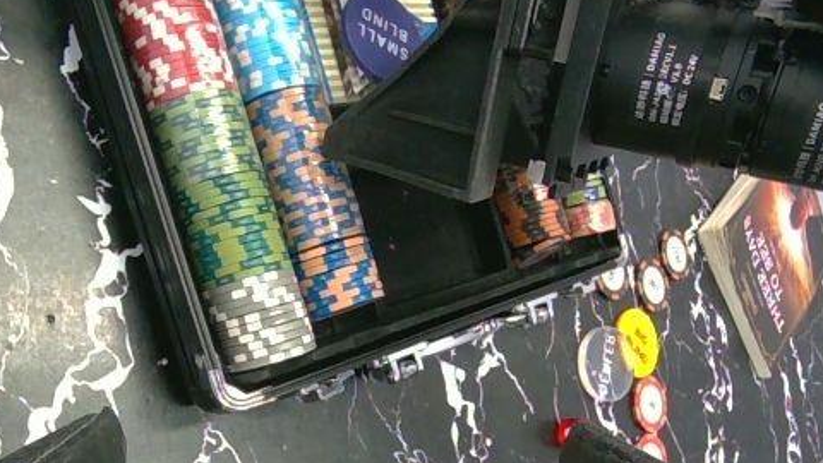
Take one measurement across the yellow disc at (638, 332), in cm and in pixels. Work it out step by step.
True size ≈ 4.8 cm
Edges: (633, 308), (647, 376)
Size in pixels = √((647 − 633)² + (376 − 308)²) = 69 px
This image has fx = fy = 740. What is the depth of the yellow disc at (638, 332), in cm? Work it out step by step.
Depth = focal length × true size ÷ size in pixels = 740 × 4.8 ÷ 69 = 51.5 cm
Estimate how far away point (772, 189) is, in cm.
65.5
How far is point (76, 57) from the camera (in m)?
0.31
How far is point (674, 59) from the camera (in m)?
0.25
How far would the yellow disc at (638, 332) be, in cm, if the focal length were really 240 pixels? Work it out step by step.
Depth = focal length × true size ÷ size in pixels = 240 × 4.8 ÷ 69 = 16.7 cm
